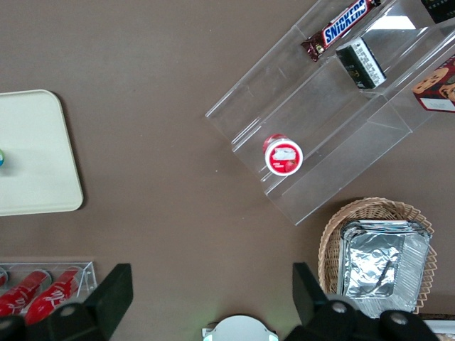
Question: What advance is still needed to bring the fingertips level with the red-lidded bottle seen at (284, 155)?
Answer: Roughly 25.5 centimetres

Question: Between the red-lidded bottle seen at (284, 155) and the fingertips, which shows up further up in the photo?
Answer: The red-lidded bottle seen at (284, 155)

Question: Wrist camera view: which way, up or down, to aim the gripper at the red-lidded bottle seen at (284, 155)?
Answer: Up

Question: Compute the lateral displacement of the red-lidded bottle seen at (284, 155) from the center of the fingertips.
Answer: Right by 8.6 centimetres

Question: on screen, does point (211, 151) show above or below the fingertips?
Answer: Above

